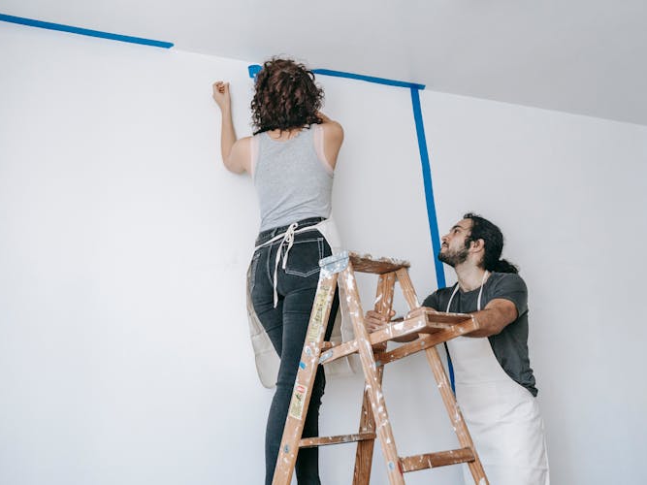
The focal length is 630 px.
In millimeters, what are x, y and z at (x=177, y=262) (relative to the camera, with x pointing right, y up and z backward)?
(-534, -72, -2269)

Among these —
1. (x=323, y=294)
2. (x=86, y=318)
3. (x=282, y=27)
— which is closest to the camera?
(x=323, y=294)

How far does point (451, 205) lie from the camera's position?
295 centimetres

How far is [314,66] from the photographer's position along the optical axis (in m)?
2.81

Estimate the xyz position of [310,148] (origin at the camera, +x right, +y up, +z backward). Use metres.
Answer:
(-0.04, 0.32, -2.11)

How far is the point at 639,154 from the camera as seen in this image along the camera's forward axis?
357cm

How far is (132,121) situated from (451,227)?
1.47 m

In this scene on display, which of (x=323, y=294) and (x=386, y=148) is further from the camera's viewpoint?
(x=386, y=148)

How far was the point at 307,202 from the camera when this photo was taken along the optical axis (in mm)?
2046

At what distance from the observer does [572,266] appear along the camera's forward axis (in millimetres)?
3156

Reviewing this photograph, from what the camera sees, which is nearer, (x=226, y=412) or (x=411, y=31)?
(x=226, y=412)

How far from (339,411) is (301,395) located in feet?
2.28

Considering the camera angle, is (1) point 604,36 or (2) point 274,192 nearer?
(2) point 274,192

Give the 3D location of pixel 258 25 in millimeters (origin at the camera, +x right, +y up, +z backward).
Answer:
(-262, 872, -2512)

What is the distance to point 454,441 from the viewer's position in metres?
2.51

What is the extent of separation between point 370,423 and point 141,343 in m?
0.82

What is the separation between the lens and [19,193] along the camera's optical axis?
2126 mm

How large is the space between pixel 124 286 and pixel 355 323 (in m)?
0.91

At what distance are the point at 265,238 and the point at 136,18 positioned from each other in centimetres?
104

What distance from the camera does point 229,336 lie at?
7.40 ft

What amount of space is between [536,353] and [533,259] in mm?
468

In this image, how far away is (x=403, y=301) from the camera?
8.60 feet

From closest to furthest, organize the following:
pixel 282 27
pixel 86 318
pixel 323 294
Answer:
pixel 323 294, pixel 86 318, pixel 282 27
